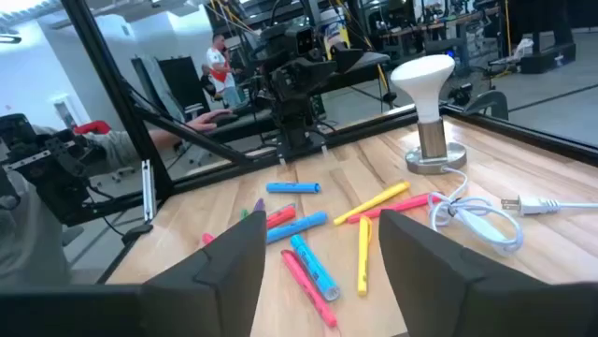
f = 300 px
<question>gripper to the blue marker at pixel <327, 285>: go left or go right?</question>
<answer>right</answer>
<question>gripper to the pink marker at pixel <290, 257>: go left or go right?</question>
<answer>left</answer>
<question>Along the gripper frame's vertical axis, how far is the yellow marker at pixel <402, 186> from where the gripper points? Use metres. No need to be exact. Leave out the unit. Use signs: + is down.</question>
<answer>0.13</answer>
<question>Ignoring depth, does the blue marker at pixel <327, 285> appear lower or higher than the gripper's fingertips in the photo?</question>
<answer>lower</answer>
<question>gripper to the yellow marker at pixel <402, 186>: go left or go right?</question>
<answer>right</answer>
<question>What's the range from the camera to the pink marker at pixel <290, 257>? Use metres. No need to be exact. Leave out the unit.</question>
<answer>0.38</answer>
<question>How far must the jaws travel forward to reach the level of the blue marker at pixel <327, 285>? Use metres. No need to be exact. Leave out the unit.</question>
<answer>0.15</answer>
